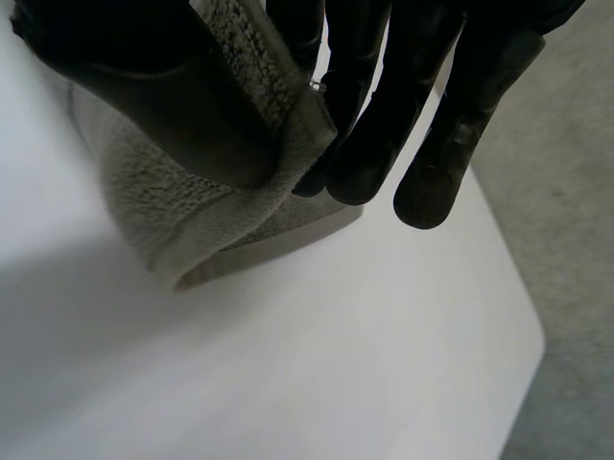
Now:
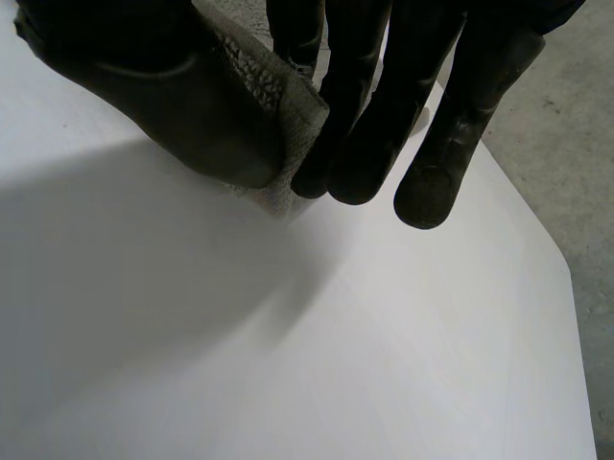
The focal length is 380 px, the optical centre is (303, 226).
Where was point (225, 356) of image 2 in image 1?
[155, 384]
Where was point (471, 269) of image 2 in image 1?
[401, 342]
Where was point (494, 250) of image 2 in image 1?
[442, 326]
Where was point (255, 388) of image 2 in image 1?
[168, 406]
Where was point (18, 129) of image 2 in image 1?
[69, 232]
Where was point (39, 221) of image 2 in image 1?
[68, 291]
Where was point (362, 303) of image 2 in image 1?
[272, 361]
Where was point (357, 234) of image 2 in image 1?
[291, 306]
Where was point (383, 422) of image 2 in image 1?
[254, 445]
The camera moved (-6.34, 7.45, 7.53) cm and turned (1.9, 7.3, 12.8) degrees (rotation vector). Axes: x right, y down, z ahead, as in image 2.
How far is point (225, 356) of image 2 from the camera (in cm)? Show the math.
In image 1: (155, 384)
Lens distortion: small
With the camera's turn undone = (155, 384) rotated by (-1.9, -7.3, -12.8) degrees = (138, 445)
Shift in y = 445 - 356 = 89 px
Pixels from centre = 445 - 226 = 219 px
Depth = (focal length × move down - pixels from centre × move ahead) / shift = (380 × 7.45 - 219 × 7.53) / 89 = (2831 - 1649.07) / 89 = 1181.93 / 89 = 13.3 cm
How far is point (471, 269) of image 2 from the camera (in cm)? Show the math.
In image 1: (401, 342)
Lens distortion: small
With the camera's turn undone = (401, 342) rotated by (-1.9, -7.3, -12.8) degrees = (376, 333)
Shift in x = 376 - 471 = -95 px
Pixels from centre = 376 - 303 = 73 px
Depth = (focal length × move right - pixels from centre × move ahead) / shift = (380 × (-6.34) - 73 × 7.53) / (-95) = (-2409.2 - 549.69) / (-95) = -2958.89 / (-95) = 31.1 cm
